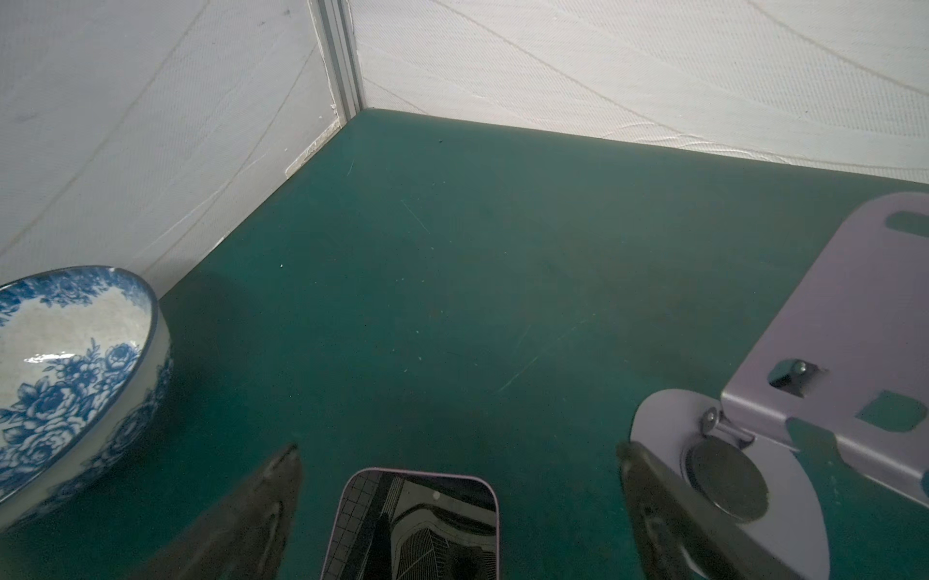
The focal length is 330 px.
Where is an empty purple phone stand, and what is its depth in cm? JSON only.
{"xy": [828, 351], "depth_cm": 10.8}
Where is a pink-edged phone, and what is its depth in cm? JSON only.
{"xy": [417, 523], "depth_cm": 14.4}
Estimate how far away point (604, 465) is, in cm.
16.0
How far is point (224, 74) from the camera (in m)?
0.288
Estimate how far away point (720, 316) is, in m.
0.215
